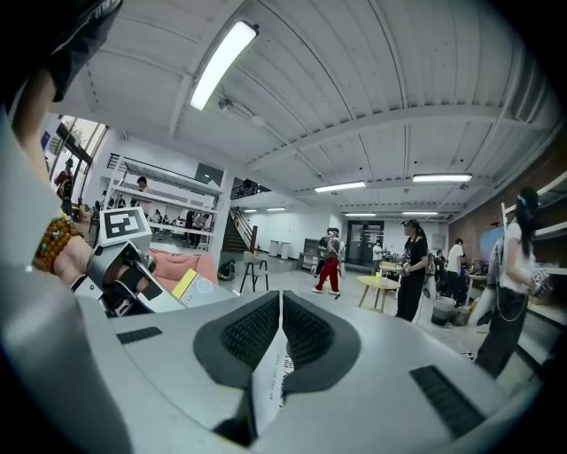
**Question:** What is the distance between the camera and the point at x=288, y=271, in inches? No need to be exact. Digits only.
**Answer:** 187

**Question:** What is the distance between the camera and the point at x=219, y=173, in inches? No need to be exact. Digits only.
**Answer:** 305

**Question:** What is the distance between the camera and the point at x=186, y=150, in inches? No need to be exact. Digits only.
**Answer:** 91

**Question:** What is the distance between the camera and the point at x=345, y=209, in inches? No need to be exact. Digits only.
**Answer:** 203

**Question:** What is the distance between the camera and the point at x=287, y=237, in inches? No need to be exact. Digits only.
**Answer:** 228

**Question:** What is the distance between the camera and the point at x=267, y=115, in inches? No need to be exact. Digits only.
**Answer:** 69

